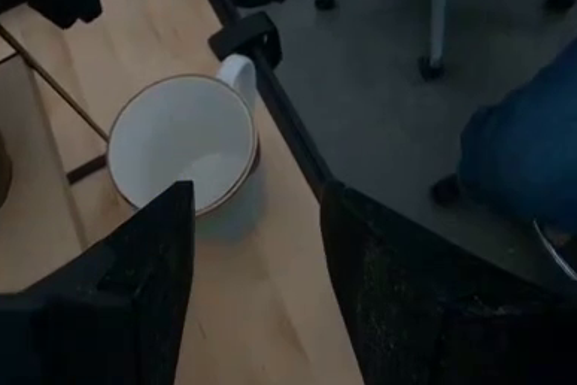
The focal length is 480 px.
Is the white mug at (187, 144) leftward or rightward of the gripper?
A) right
B) left
=> B
I'd like the distance from the camera to the white mug at (187, 144).
A) 99 cm
B) 31 cm
C) 17 cm
D) 55 cm
=> B
